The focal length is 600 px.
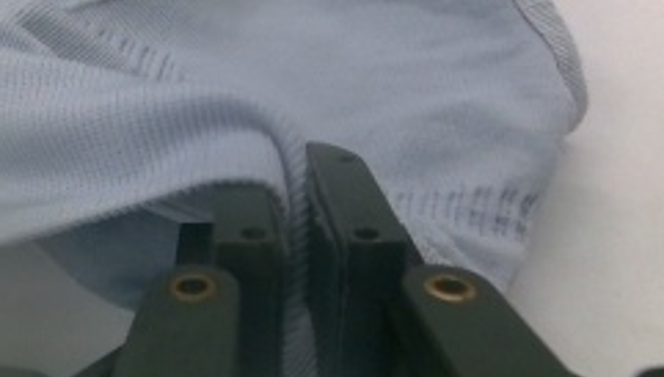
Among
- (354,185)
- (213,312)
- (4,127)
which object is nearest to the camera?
(213,312)

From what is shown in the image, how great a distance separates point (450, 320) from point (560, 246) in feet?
0.40

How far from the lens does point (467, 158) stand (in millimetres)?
161

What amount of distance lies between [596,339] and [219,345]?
131 mm

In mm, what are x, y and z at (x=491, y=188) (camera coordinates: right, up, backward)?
(38, 0, -155)

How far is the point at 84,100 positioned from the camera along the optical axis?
11.4cm

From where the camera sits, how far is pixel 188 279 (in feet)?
0.24

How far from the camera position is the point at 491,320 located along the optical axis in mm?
69

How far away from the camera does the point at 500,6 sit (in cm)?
18.7

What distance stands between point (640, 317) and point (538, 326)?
1.01 inches

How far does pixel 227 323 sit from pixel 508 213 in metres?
0.10

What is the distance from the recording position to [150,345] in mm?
60

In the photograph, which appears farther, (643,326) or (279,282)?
(643,326)

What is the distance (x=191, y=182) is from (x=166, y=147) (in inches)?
0.57

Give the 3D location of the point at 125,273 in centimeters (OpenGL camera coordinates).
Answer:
(-5.3, -2.2, -14.8)

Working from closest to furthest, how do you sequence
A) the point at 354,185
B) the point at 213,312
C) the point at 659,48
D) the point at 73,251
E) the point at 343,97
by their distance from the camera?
the point at 213,312
the point at 354,185
the point at 73,251
the point at 343,97
the point at 659,48

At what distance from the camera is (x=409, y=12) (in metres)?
0.19

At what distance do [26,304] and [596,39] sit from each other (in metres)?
0.22

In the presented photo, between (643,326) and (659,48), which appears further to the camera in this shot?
(659,48)

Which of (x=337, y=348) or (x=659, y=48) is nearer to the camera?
(x=337, y=348)

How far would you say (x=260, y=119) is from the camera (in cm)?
11.6

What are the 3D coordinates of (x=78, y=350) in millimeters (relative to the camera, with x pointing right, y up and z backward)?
(-68, -44, -155)

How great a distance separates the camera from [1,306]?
6.32 inches
